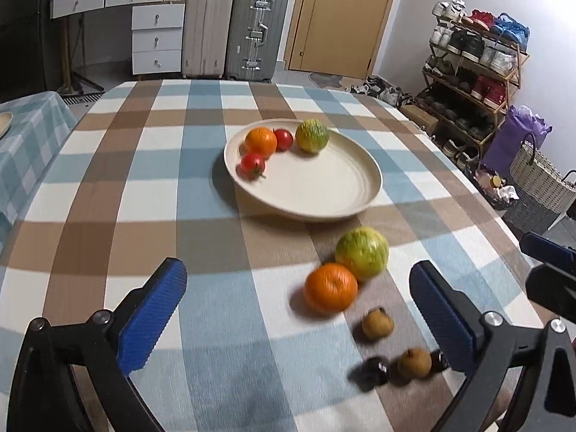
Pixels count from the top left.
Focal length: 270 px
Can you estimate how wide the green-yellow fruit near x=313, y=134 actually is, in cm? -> Around 4.4cm.
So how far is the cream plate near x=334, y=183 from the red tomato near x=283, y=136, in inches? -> Around 3.7in.
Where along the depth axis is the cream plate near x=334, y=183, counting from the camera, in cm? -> Around 33.7cm.
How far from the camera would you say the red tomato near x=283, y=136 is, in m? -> Around 0.359m.
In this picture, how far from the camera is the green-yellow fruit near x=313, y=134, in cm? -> Around 35.3cm.
